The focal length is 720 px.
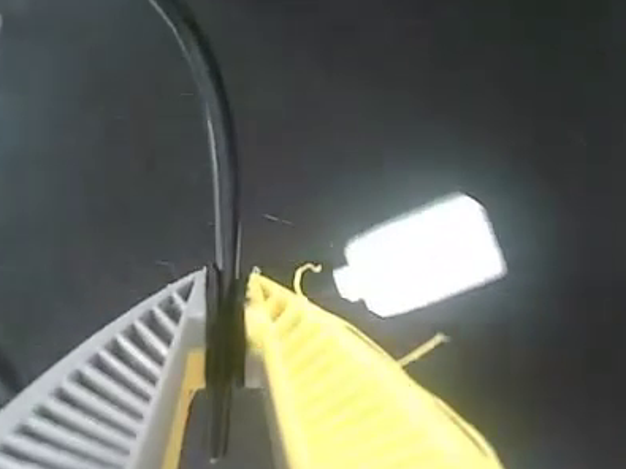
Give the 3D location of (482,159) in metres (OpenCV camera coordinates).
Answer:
(0.064, -0.029, 0.274)

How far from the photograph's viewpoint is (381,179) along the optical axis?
0.277 m

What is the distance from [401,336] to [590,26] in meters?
0.136

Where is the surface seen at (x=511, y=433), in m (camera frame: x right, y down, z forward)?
(0.076, 0.076, 0.288)

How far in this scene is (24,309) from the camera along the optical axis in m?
0.289

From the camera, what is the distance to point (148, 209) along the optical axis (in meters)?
0.281

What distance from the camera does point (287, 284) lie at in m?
0.283

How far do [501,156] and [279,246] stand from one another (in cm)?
9.1

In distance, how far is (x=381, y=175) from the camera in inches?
10.88

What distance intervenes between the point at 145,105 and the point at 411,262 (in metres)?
0.120

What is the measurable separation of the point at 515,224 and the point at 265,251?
3.79 inches

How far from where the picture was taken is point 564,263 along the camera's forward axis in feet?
0.914

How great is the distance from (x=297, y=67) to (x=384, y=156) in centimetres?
4.8

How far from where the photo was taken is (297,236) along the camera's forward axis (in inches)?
11.04

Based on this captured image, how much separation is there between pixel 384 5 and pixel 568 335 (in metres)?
0.143

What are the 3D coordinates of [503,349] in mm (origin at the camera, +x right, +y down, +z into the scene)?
(73, 44, 284)

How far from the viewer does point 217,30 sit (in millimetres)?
271

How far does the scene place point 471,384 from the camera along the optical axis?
0.939 ft
